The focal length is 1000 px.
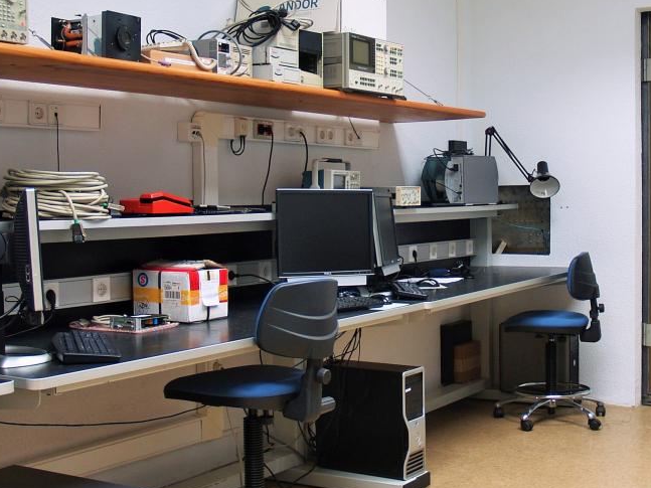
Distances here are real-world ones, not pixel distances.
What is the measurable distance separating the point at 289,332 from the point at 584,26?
3025 mm

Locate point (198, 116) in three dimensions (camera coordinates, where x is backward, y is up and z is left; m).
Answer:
(-3.75, 0.47, 0.46)

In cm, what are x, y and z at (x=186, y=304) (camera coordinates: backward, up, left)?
(-327, -19, 44)

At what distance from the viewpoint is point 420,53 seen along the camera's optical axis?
17.0ft

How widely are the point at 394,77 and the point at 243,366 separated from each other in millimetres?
1376

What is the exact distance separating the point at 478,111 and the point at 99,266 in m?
2.55

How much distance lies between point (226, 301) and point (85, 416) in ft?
1.96

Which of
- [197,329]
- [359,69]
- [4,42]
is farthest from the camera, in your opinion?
[359,69]

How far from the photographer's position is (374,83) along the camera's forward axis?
3.94 metres

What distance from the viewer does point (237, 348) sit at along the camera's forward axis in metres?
2.94

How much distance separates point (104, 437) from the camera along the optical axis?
11.5 ft

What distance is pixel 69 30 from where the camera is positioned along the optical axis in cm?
295

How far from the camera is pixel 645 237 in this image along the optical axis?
519cm

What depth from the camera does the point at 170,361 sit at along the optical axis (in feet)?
8.89

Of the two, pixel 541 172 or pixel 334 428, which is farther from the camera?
pixel 541 172

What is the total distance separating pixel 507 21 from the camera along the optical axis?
5.48 metres

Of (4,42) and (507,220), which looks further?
(507,220)

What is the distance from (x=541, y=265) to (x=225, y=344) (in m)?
2.96

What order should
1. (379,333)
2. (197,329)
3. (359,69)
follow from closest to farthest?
1. (197,329)
2. (359,69)
3. (379,333)

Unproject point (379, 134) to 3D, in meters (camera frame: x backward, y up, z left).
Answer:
(-4.86, 0.53, -0.26)

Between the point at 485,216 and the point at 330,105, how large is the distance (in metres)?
1.65

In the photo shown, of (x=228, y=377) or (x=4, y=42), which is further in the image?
(x=228, y=377)

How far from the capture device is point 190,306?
3267 millimetres
